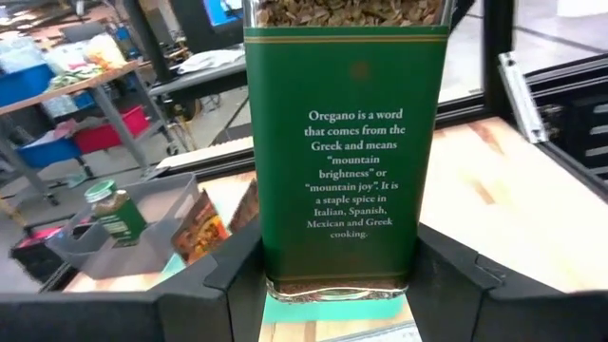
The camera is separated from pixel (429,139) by 2.9 inches.
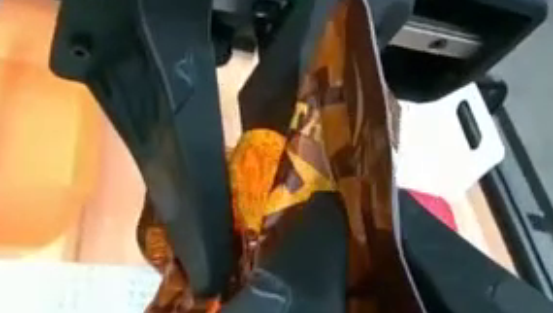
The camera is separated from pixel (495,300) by 2.7 inches.
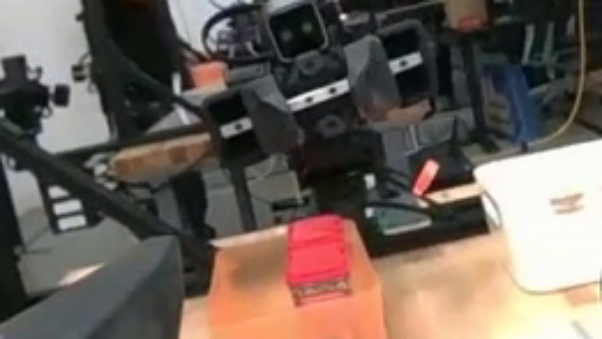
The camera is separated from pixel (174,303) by 4.0 inches.
